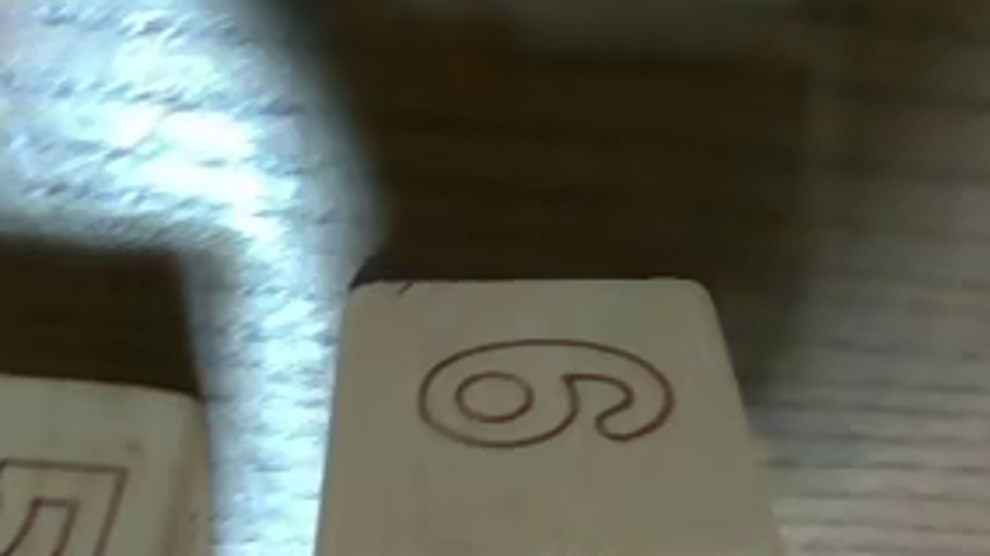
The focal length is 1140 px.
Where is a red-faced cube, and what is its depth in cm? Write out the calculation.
Position in the image: (550, 536)
Edges: (320, 547), (778, 547)
Size in the image = 778 - 320 = 458 px
Physical size: about 3.0 cm
Depth = focal length * physical size / size in the image = 1140 * 3.0 / 458 = 7.5 cm
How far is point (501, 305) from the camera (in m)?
0.091
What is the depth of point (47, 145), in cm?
8.3
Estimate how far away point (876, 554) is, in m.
0.116
